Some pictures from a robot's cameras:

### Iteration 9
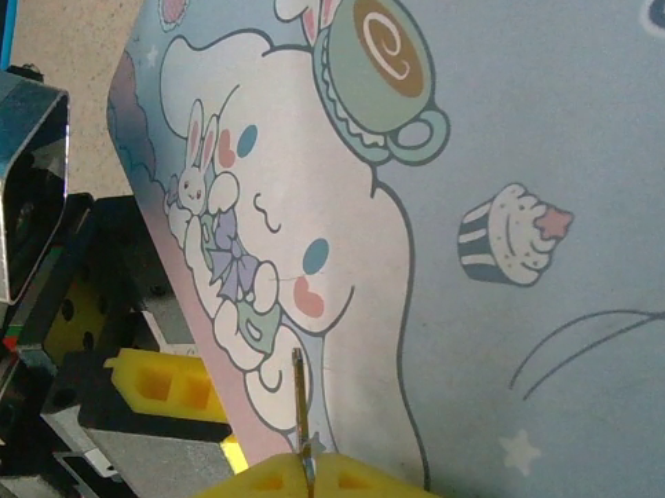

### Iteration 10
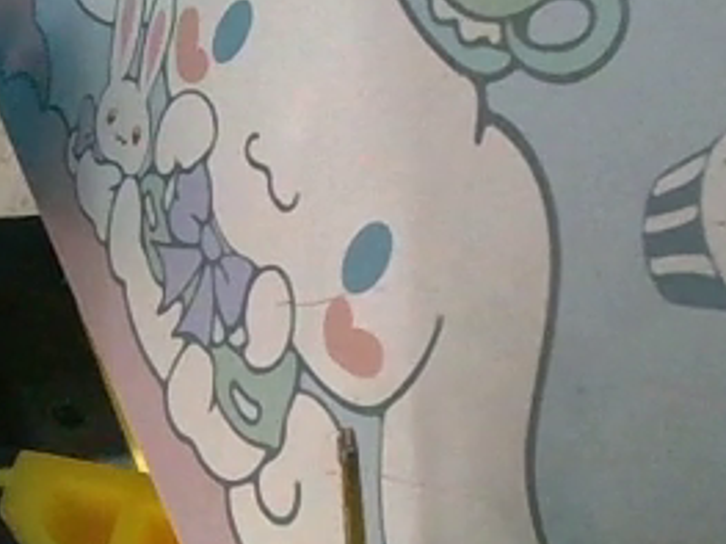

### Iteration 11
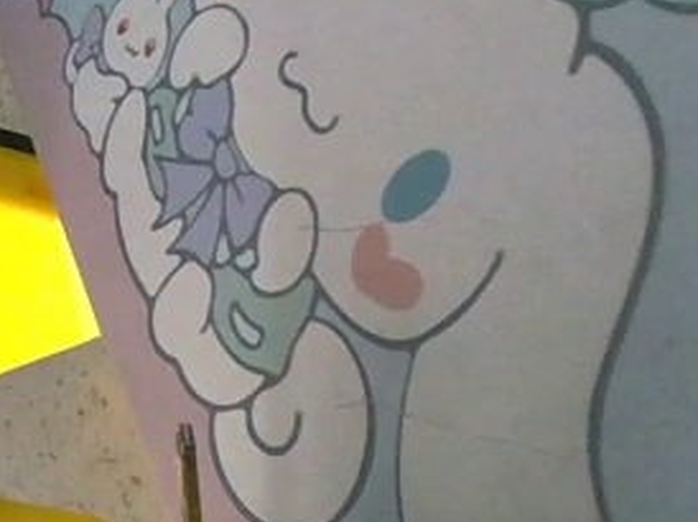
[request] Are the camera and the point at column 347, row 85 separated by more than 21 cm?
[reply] no
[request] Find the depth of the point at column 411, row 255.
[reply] 9.5 cm
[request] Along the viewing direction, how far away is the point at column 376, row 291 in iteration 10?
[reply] 10.6 cm
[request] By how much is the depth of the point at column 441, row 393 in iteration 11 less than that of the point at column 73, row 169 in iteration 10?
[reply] 5.6 cm
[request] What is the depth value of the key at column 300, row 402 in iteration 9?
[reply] 10.1 cm
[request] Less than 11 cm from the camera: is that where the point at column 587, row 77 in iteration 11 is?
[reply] yes
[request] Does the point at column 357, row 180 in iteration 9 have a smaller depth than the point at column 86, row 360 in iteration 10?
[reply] yes
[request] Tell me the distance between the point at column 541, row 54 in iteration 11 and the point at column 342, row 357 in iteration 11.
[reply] 3.3 cm
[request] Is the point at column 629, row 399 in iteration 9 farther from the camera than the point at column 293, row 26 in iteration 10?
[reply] no
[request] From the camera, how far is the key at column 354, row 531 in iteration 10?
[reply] 10.4 cm
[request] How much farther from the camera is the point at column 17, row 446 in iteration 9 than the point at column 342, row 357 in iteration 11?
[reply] 4.0 cm
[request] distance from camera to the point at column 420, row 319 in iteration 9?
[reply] 8.7 cm
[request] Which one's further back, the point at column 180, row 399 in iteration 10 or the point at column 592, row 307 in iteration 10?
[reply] the point at column 180, row 399 in iteration 10
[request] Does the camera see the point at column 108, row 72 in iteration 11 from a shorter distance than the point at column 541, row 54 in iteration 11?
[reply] no
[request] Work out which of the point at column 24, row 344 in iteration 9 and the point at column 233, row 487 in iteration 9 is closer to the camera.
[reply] the point at column 233, row 487 in iteration 9
